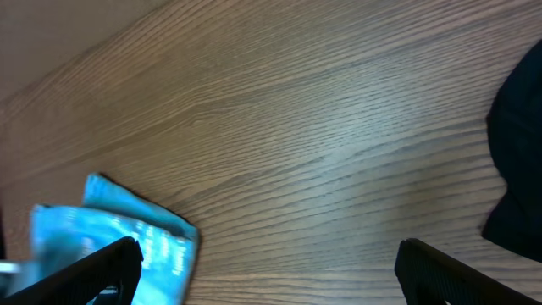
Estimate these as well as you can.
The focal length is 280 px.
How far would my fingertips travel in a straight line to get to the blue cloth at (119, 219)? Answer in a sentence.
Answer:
The separation between the fingertips and the blue cloth measures 0.373 metres.
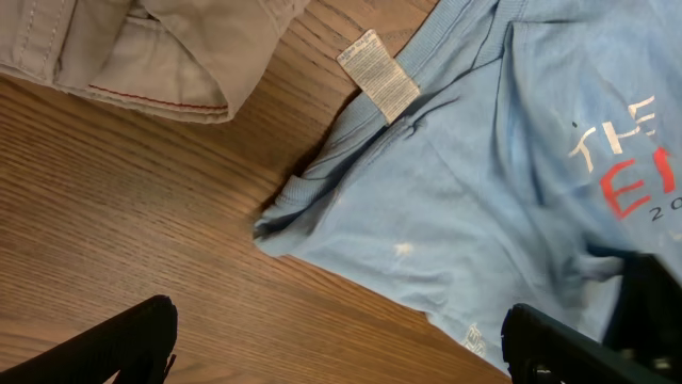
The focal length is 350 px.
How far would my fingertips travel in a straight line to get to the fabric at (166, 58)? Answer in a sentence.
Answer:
The separation between the fingertips and the fabric at (166, 58) measures 0.118 metres.
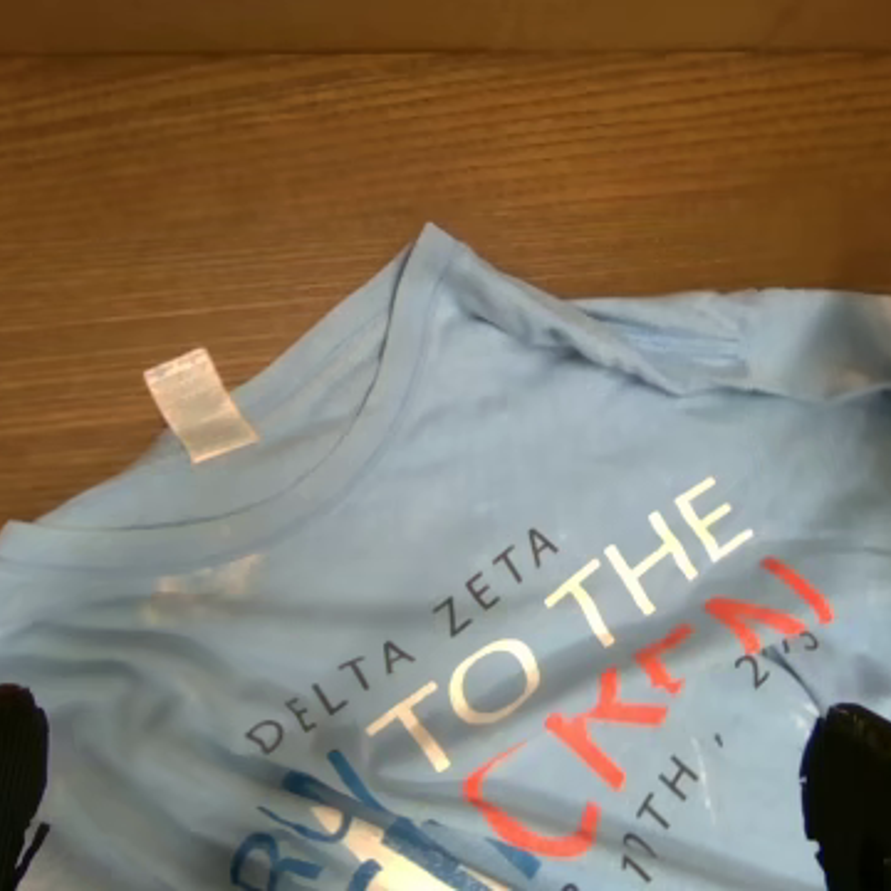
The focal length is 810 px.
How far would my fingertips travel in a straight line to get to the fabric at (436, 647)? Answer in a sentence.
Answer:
The separation between the fingertips and the fabric measures 0.228 metres.
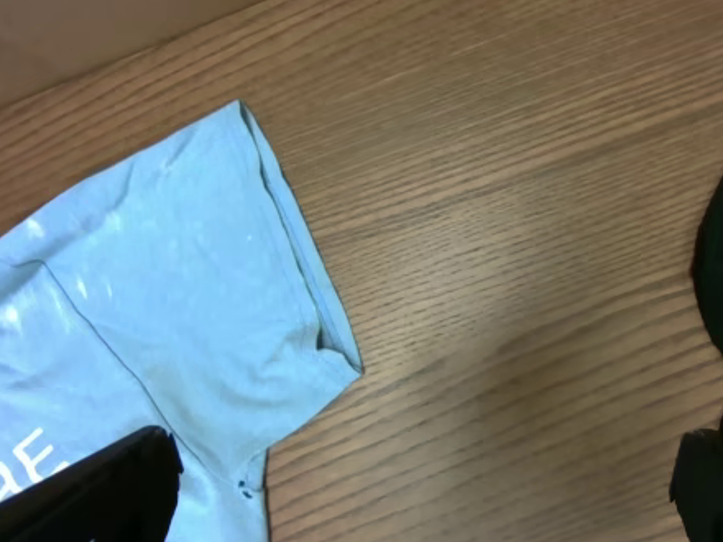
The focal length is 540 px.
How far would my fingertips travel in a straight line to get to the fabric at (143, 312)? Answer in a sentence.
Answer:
The separation between the fingertips and the fabric at (143, 312) measures 0.292 metres.
